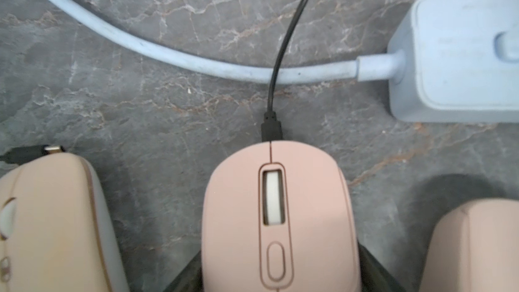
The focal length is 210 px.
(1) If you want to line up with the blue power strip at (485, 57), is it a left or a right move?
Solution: right
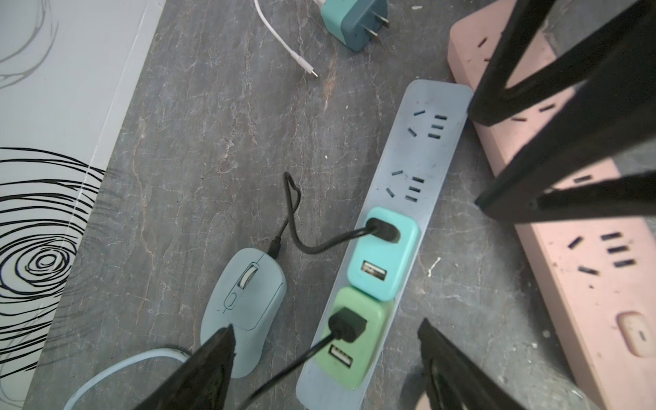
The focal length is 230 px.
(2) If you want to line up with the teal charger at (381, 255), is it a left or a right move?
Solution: right
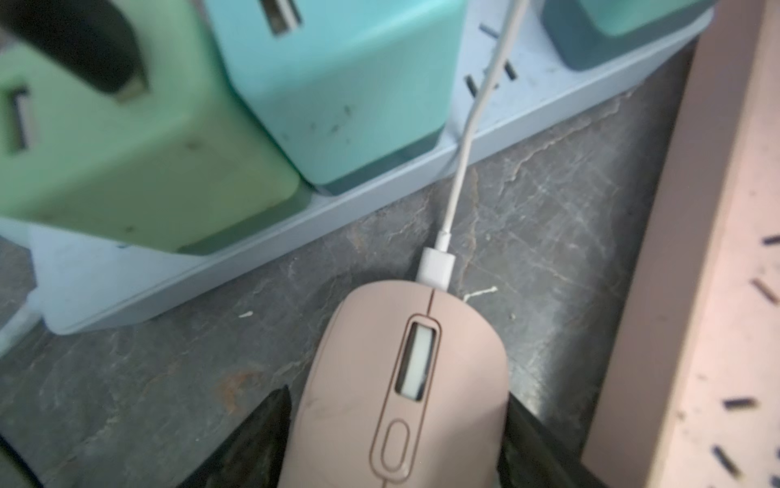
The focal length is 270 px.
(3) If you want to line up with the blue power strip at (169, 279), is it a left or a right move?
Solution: left
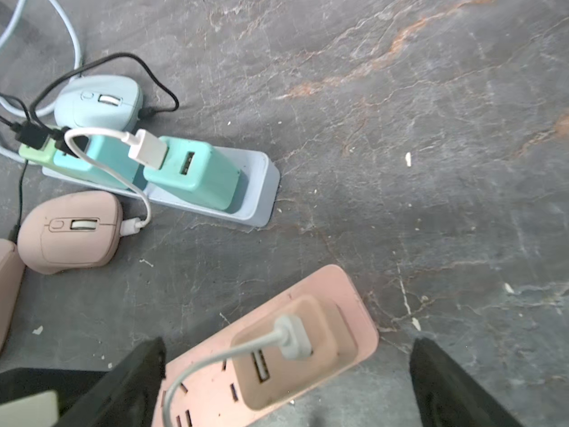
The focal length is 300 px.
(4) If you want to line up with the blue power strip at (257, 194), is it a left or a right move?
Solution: left
